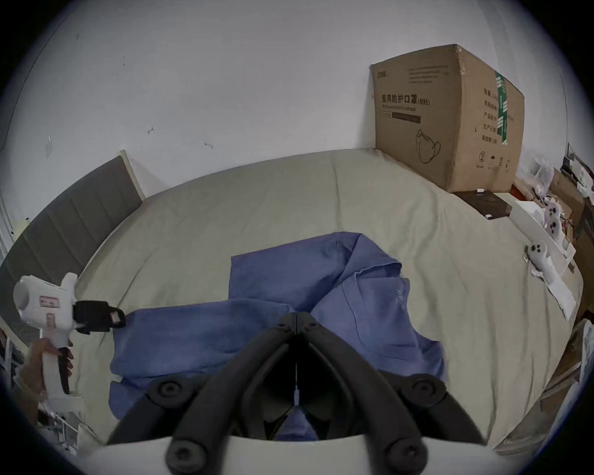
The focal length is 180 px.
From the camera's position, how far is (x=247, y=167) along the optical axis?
0.876 m

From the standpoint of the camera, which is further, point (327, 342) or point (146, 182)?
point (146, 182)

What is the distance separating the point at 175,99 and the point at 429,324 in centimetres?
126.8

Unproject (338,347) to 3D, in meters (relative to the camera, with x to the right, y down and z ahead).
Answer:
(0.018, 0.048, 0.070)

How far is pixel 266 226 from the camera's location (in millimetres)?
416

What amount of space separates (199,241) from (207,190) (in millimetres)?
385

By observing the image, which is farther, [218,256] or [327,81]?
[327,81]

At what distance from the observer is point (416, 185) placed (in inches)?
19.45

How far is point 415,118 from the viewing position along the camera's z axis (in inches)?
20.18

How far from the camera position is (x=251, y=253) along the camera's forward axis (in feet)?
1.100

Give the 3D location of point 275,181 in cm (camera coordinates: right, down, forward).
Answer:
(-7.7, -20.5, 64.0)

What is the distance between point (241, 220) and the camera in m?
0.456

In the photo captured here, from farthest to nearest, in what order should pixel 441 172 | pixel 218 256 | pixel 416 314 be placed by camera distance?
pixel 441 172, pixel 218 256, pixel 416 314

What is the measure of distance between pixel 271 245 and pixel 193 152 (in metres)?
0.875

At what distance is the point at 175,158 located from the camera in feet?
2.791

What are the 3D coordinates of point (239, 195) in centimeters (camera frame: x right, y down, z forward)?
(-19.5, -14.5, 59.3)

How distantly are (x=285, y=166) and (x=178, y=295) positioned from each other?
66.8 centimetres

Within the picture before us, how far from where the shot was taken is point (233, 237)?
1.324 ft

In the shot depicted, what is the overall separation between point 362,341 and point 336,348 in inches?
5.36

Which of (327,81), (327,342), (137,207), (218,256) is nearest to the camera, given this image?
(327,342)

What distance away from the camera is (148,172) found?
0.864 meters

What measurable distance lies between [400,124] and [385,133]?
0.473ft

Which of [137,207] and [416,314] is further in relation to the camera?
[137,207]
